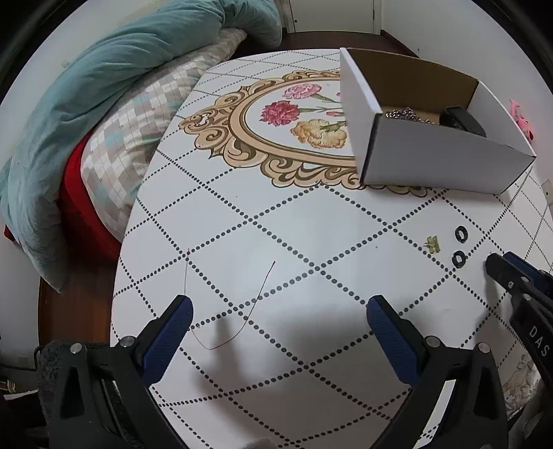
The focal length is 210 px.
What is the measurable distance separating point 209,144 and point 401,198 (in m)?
0.20

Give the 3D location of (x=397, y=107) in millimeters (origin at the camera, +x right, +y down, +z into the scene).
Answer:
(138, -148, 185)

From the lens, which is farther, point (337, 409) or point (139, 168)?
point (139, 168)

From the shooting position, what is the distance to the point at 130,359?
5.3 centimetres

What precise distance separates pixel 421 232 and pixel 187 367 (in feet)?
0.69

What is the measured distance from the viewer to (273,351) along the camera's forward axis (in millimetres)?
127

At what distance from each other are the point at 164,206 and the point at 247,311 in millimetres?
132

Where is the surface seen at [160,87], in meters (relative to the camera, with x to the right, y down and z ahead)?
(-0.214, -0.267, 0.271)

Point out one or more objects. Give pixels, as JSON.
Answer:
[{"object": "teal duvet", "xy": [104, 86]}, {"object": "thin wire", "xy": [248, 318]}]

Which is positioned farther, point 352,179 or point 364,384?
point 352,179

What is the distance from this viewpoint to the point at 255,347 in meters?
0.13

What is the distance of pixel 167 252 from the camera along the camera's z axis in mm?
168

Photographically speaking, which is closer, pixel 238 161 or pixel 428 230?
pixel 428 230

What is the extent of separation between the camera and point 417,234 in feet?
0.45

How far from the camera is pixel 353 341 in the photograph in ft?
0.40

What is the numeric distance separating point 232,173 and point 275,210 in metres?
0.06

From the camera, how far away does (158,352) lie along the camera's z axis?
0.07 m

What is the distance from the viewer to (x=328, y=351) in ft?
0.40
